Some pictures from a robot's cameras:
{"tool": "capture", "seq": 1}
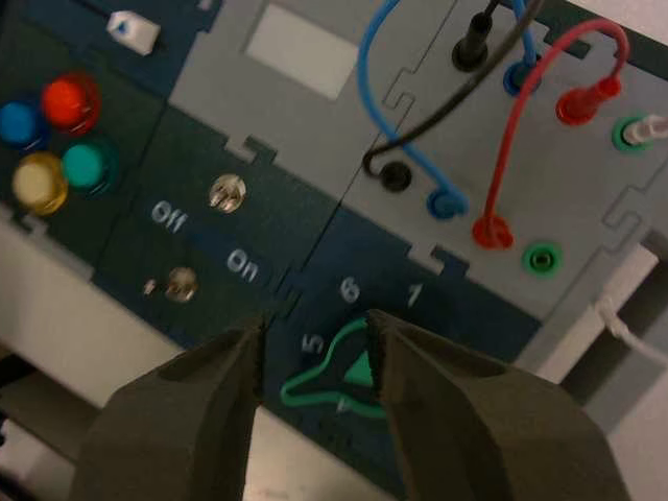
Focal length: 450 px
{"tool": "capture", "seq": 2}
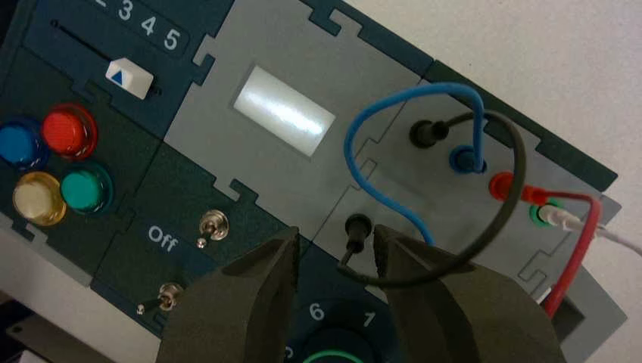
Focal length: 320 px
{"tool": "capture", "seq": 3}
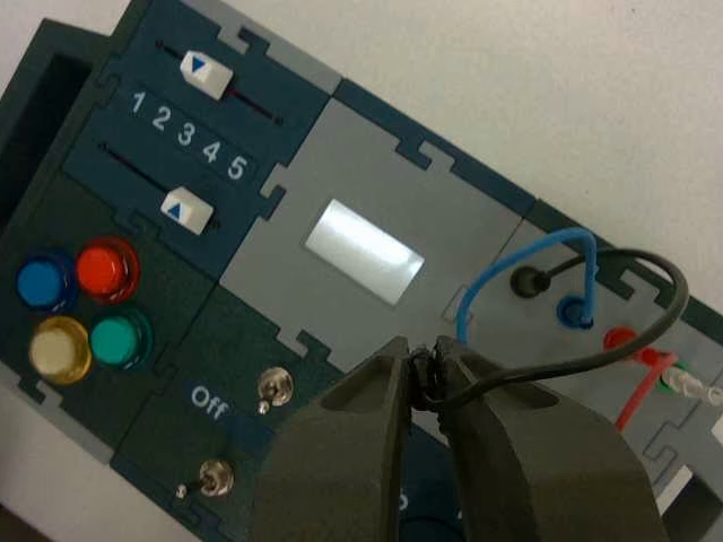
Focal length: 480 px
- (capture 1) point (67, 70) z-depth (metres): 0.218
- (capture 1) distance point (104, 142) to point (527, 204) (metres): 0.203
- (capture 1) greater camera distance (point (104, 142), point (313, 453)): point (313, 453)
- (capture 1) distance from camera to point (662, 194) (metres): 0.180
